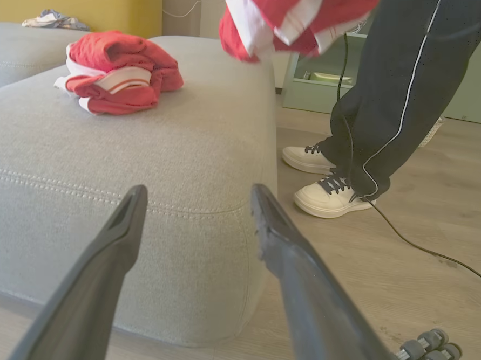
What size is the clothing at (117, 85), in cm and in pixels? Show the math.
Physical size ≈ 10.9 cm
Opposite edges: (108, 113), (135, 36)
Size in the image = √((135 − 108)² + (113 − 36)²) = 82 px
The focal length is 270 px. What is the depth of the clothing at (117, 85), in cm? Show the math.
Distance from the camera = focal length × physical size ÷ size in the image = 270 × 10.9 ÷ 82 = 35.9 cm
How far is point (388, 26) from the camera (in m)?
0.545
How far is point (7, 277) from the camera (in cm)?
37.4
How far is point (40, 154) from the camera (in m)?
0.315
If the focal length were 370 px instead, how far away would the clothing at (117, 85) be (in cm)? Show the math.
Distance from the camera = focal length × physical size ÷ size in the image = 370 × 10.9 ÷ 82 = 49.2 cm
